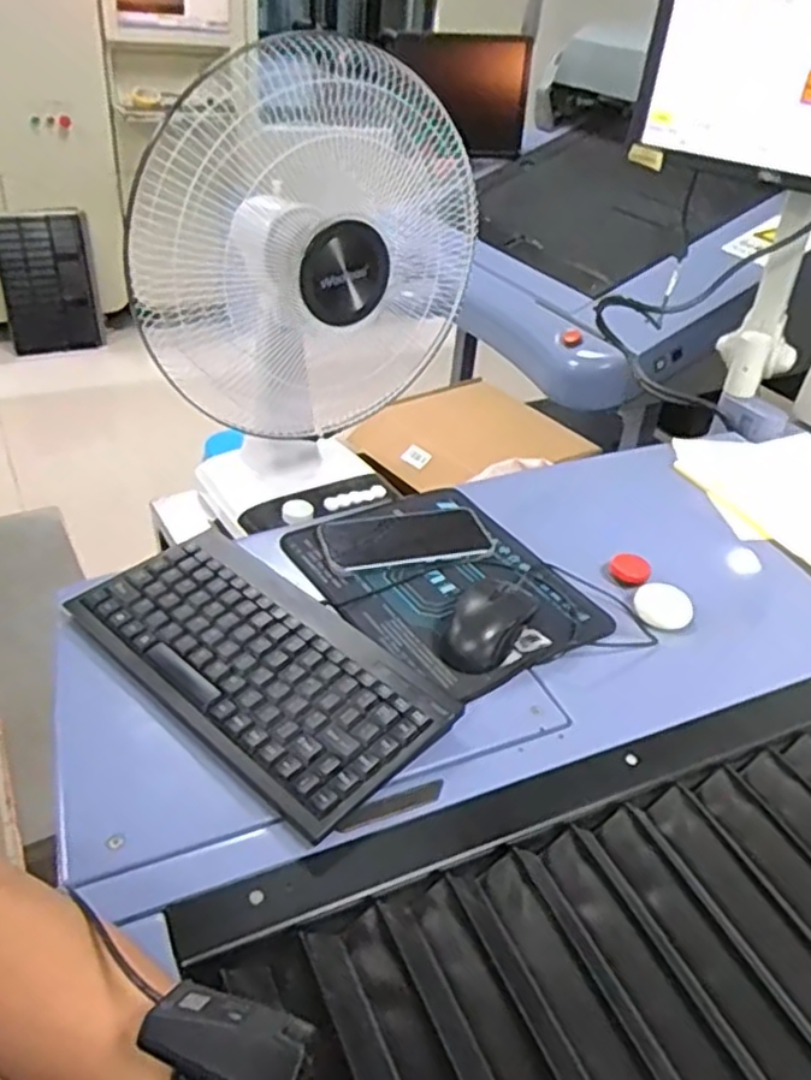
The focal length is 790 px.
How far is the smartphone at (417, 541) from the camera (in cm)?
75.4
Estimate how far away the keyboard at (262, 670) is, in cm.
60.3
